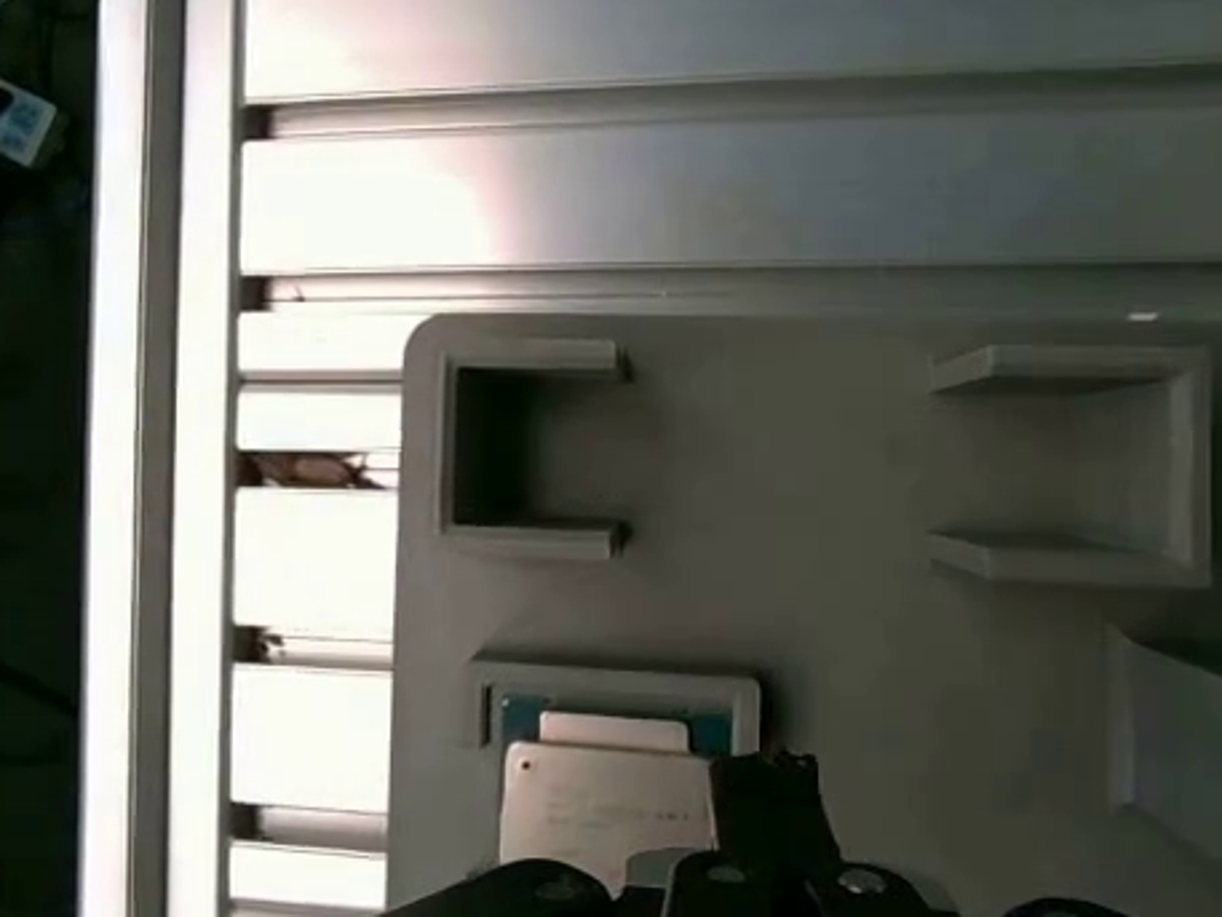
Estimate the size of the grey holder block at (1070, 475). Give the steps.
True size: about 3.8 cm
Edges: (1070, 348), (1070, 584)
Size in the image = 584 - 348 = 236 px
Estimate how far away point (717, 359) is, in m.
0.213
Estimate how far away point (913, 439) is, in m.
0.201
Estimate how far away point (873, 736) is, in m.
0.201
